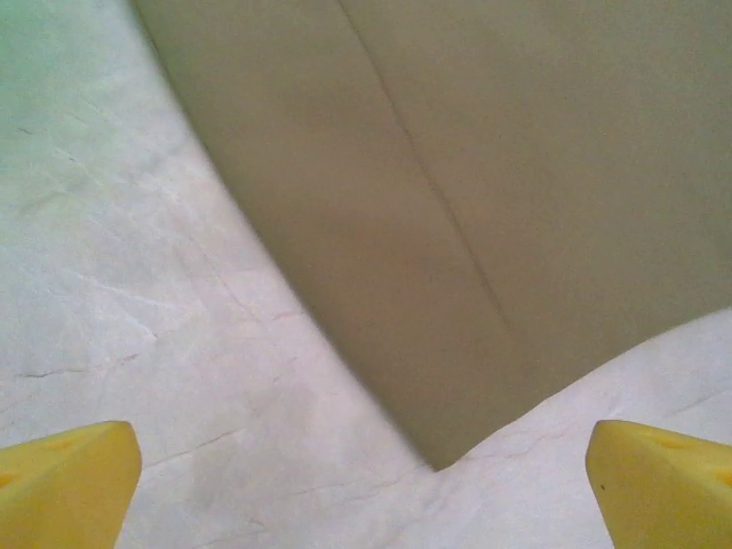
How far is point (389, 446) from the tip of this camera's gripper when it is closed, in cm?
13.0

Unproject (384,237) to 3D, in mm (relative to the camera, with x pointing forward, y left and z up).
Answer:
(243, -14, 21)

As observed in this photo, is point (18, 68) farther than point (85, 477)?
Yes

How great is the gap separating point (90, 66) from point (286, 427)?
0.717ft

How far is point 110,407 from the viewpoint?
19.9cm

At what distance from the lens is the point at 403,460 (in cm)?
21.3

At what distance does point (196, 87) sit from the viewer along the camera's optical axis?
249mm

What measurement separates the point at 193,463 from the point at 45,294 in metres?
0.105

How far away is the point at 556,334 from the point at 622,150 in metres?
0.136

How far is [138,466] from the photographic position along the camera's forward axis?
92 millimetres

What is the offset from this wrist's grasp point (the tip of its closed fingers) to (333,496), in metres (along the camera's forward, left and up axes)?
(0.111, 0.013, -0.066)

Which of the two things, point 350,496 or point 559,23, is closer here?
point 350,496

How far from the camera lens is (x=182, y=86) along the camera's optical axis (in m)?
0.248

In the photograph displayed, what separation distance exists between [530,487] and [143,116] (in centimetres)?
27.7

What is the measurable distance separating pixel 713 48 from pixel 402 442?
0.363 metres

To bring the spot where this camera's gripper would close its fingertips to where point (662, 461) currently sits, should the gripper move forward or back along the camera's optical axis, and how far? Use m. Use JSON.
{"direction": "back", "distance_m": 0.020}

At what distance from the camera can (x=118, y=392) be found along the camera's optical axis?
0.201 m

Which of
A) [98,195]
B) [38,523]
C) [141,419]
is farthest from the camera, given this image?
[98,195]

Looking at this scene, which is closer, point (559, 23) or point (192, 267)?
point (192, 267)

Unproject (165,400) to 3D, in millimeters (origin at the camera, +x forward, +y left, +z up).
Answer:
(203, 88, -57)

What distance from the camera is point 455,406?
224 millimetres

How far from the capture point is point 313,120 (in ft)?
0.839

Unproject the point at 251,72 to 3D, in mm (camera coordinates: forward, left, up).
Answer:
(258, 63, 117)

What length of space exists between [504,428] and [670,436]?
5.96 inches

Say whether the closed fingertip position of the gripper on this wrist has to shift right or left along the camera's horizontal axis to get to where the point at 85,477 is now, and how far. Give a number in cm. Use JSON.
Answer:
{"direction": "left", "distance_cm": 4.8}

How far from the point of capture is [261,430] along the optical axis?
0.678 ft

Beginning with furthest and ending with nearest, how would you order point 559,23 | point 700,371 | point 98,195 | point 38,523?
1. point 559,23
2. point 700,371
3. point 98,195
4. point 38,523
